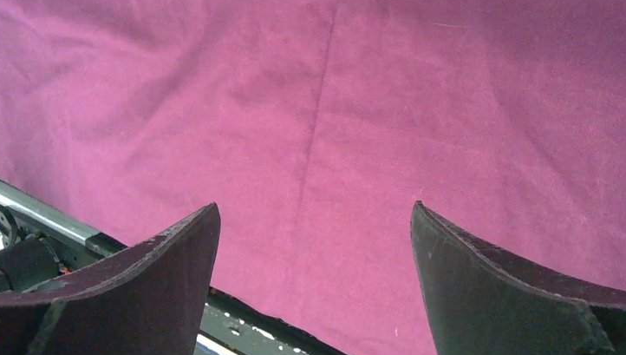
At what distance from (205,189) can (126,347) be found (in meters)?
0.274

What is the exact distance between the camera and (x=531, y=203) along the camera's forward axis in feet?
0.763

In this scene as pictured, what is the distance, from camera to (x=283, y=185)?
307 mm

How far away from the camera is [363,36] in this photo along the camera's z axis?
244 millimetres

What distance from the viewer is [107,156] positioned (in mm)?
387

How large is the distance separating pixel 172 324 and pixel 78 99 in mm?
363

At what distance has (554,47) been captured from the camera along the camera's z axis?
0.203 metres

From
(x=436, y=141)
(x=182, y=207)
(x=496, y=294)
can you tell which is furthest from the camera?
(x=182, y=207)

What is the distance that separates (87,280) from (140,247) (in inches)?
0.88

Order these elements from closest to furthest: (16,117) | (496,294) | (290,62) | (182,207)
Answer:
1. (496,294)
2. (290,62)
3. (182,207)
4. (16,117)

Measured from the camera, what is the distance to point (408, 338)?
0.301 metres

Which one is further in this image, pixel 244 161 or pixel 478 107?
pixel 244 161

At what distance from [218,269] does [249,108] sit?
6.55 inches

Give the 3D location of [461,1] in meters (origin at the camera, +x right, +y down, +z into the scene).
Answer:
(0.087, -0.103, 0.215)

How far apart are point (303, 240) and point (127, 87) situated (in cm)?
21.7

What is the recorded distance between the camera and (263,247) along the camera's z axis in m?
0.335

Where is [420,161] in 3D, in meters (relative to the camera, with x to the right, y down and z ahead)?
(0.073, -0.011, 0.254)

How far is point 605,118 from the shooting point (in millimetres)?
203

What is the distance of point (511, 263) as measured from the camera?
0.288 ft

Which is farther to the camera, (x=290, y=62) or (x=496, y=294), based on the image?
(x=290, y=62)

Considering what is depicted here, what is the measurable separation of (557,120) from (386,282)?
6.48 inches

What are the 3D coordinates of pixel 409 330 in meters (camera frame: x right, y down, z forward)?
(0.077, 0.122, 0.298)

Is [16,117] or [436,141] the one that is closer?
[436,141]
